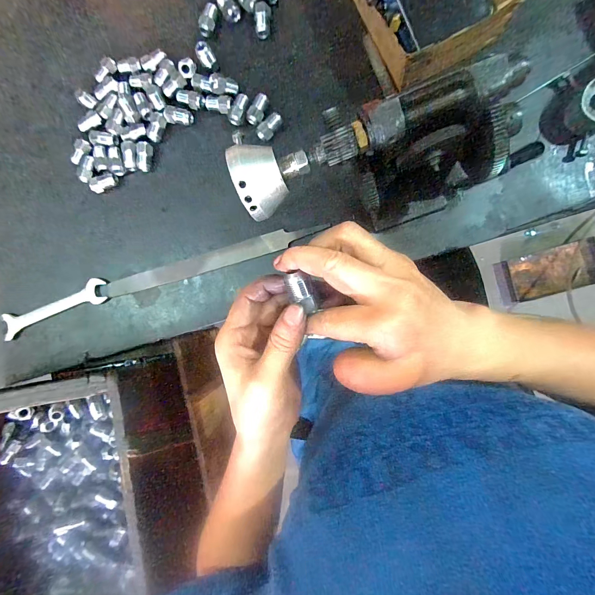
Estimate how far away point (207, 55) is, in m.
0.381
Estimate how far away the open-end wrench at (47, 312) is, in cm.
44.3
